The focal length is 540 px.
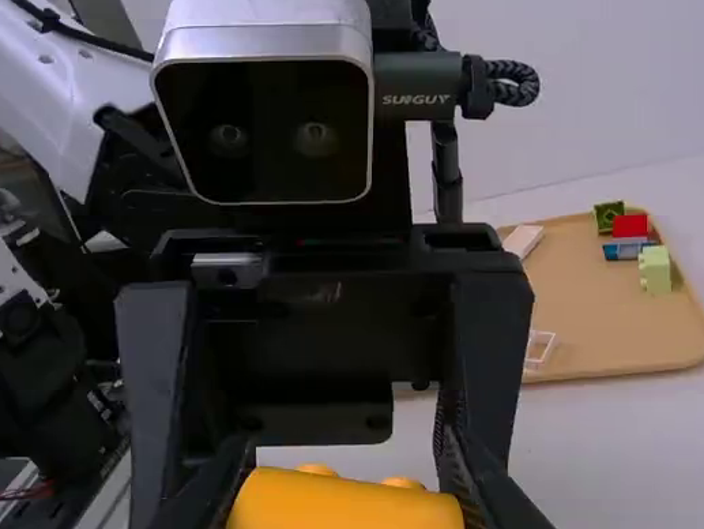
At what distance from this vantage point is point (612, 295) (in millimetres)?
502

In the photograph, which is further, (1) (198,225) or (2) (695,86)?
(2) (695,86)

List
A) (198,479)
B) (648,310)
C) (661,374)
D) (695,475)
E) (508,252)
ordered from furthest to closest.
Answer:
1. (648,310)
2. (661,374)
3. (695,475)
4. (508,252)
5. (198,479)

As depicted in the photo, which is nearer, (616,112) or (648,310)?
(648,310)

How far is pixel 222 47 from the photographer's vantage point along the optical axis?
0.099 m

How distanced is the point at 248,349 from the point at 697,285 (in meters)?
0.471

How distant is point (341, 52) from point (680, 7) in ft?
2.267

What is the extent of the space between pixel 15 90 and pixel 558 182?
67.7cm

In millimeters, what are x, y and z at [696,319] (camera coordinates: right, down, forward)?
(286, 46, 440)

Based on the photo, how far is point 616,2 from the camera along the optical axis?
62.2 centimetres

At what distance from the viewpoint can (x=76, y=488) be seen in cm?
45.5

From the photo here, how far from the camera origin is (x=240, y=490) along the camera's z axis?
0.248 feet

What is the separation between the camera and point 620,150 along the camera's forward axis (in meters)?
0.711

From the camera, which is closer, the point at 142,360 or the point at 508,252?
the point at 142,360

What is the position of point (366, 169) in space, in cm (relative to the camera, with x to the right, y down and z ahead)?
(0.3, -2.2, 12.3)

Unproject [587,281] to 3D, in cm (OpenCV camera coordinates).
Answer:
(23.5, 1.7, 53.1)

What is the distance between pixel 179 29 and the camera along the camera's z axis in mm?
103

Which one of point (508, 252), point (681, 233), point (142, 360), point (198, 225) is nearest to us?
point (142, 360)

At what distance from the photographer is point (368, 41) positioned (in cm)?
10.4

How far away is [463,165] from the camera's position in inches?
30.14

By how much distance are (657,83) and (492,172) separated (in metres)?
0.227

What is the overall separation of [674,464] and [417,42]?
35.1 cm

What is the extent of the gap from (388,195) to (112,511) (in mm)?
440
